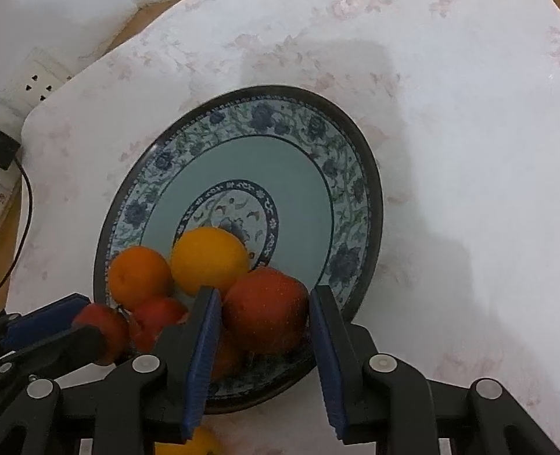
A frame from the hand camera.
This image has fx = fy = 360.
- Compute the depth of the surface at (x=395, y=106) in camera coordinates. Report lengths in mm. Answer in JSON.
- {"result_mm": 173}
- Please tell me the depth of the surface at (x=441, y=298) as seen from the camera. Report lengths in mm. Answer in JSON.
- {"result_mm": 130}
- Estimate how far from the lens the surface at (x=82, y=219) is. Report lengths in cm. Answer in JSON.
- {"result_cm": 26.7}
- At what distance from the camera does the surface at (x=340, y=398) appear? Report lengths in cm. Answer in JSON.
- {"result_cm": 6.9}
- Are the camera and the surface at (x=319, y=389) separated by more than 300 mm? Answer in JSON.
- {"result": false}
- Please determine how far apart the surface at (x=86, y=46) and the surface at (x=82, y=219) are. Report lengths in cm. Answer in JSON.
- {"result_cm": 31.1}
